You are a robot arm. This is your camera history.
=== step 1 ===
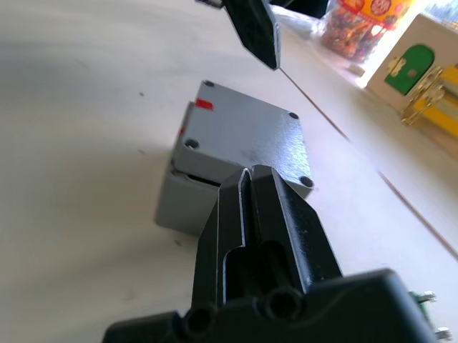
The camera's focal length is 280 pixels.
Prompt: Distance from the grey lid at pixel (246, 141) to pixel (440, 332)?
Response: 14 centimetres.

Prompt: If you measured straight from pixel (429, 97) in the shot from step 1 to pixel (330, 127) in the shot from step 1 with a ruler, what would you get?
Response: 16 centimetres.

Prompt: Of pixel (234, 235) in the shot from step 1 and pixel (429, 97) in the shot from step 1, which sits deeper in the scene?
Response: Pixel (429, 97) in the shot from step 1.

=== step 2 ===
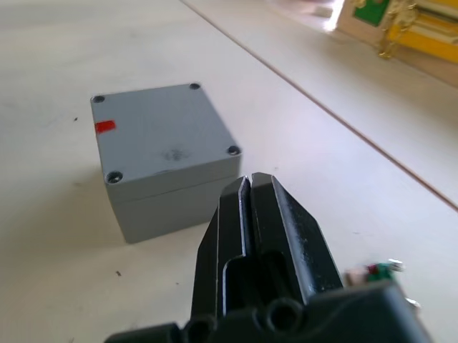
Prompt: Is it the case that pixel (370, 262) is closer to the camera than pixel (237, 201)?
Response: No.

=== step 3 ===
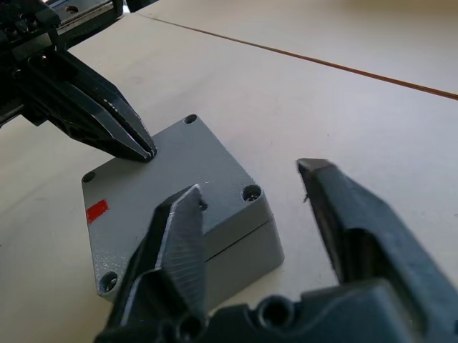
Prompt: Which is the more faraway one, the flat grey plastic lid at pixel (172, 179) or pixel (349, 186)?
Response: The flat grey plastic lid at pixel (172, 179).

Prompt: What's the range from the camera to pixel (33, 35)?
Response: 13 centimetres.

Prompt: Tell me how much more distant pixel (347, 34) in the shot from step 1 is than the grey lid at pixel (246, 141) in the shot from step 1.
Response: 35 centimetres.

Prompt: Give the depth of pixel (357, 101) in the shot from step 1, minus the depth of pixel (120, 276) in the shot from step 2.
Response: 24 centimetres.

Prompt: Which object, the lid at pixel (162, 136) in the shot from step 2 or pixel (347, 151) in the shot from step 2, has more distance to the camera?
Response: Pixel (347, 151) in the shot from step 2.

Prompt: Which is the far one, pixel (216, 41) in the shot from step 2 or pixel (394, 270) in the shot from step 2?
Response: Pixel (216, 41) in the shot from step 2.

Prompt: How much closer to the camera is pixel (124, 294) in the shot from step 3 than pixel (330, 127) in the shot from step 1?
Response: 23 centimetres.

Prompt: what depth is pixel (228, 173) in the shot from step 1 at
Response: 12 centimetres.

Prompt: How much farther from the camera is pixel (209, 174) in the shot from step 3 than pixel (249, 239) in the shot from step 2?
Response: 6 centimetres.

